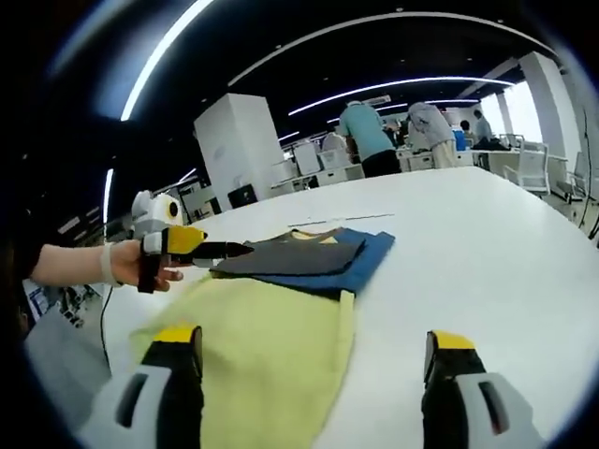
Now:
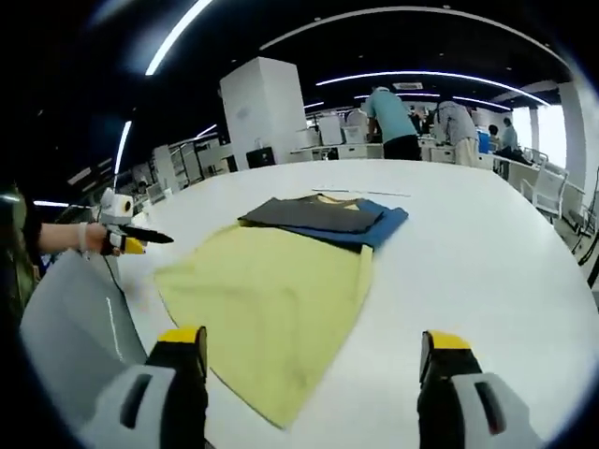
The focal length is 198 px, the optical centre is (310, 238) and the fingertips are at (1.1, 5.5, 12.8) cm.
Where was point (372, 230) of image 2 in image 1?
[352, 267]
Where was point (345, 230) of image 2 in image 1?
[322, 272]
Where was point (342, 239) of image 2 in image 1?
[318, 286]
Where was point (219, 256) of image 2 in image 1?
[189, 316]
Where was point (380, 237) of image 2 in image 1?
[363, 273]
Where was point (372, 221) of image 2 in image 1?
[351, 255]
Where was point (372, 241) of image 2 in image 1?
[354, 283]
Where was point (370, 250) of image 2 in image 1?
[350, 295]
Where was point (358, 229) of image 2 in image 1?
[336, 269]
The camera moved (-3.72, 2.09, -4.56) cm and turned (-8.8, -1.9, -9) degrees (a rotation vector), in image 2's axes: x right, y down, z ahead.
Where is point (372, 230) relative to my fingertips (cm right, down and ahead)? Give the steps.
Match in image 1: (352, 267)
Lens distortion: too large to triangulate
Estimated depth ≈ 30.4 cm
Right of the camera ≈ 9.7 cm
Down from the camera ≈ -1.3 cm
Offset = (right, down, depth) − fingertips = (9.7, -1.3, 30.4) − (1.1, 5.5, 12.8) = (8.6, -6.8, 17.6) cm
Between the fingers? no
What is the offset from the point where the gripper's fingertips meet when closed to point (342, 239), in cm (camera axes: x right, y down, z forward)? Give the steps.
Match in image 1: (318, 286)
Lens distortion: small
Corrected for the turn = (318, 286) rotated by (8.8, 1.9, 9) degrees = (319, 256)
Parallax in x = 319 − 342 = -23 px
Pixels from centre = 319 − 310 = 9 px
Depth = (focal length × move right − pixels from centre × move ahead) / parallax = (198 × (-3.72) − 9 × (-4.56)) / (-23) = (-736.56 − (-41.04)) / (-23) = -695.52 / (-23) = 30.2 cm
Right of the camera = (x − centre x) × depth / focal length = (342 − 310) × 30.2 / 198 = 4.9 cm
Down from the camera = (y − centre y) × depth / focal length = (239 − 238) × 30.2 / 198 = 0.2 cm
Offset = (right, down, depth) − fingertips = (4.9, 0.2, 30.2) − (1.1, 5.5, 12.8) = (3.8, -5.3, 17.4) cm
Between the fingers? no
